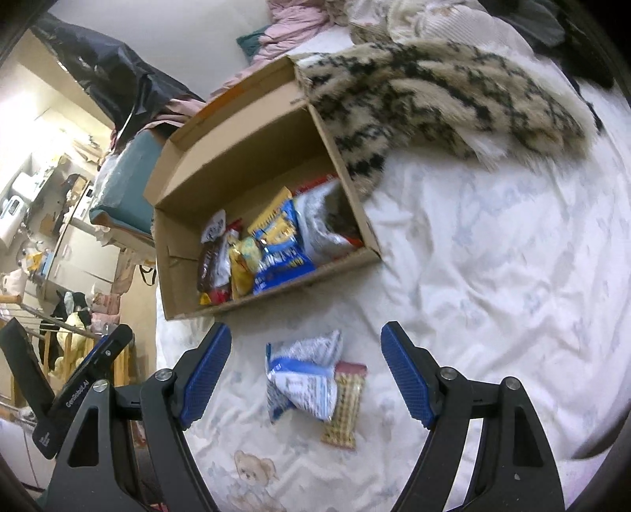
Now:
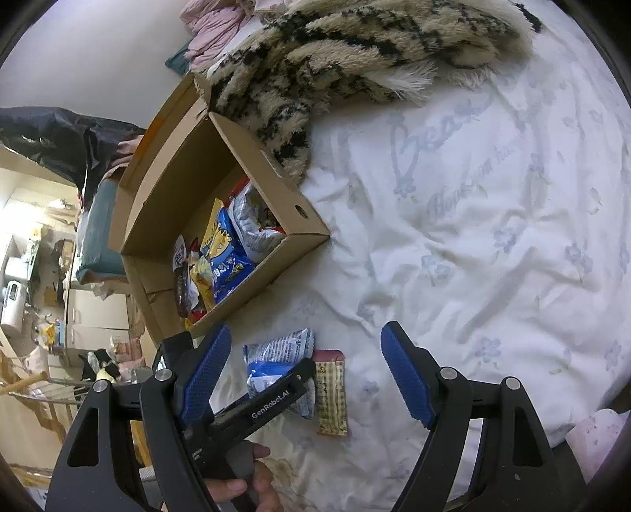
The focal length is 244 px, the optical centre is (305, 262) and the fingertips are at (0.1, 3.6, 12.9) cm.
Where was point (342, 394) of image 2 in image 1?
[357, 407]
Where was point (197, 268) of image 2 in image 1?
[240, 248]
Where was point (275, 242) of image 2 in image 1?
[341, 250]
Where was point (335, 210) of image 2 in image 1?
[393, 237]
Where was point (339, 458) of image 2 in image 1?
[333, 468]
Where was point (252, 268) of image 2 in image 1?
[313, 267]
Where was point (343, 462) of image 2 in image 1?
[336, 472]
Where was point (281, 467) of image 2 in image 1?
[263, 467]
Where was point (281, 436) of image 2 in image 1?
[274, 437]
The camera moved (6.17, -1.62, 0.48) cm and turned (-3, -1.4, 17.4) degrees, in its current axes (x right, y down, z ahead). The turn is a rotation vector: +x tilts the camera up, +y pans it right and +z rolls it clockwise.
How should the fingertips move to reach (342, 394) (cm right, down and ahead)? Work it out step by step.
In image 1: (357, 407)
Lens distortion: too large to triangulate
Estimated depth ≈ 21.2 cm
Right of the camera ≈ 3.6 cm
Down from the camera ≈ 13.0 cm
Offset = (right, down, depth) - fingertips = (3.6, 13.0, 21.2) - (0.1, 3.6, 12.9) = (3.5, 9.4, 8.3) cm
Between the fingers? no
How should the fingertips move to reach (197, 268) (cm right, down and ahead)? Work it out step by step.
In image 1: (240, 248)
Lens distortion: too large to triangulate
Estimated depth ≈ 28.8 cm
Right of the camera ≈ -13.8 cm
Down from the camera ≈ 0.8 cm
Offset = (right, down, depth) - fingertips = (-13.8, 0.8, 28.8) - (0.1, 3.6, 12.9) = (-13.9, -2.8, 15.9) cm
Between the fingers? no
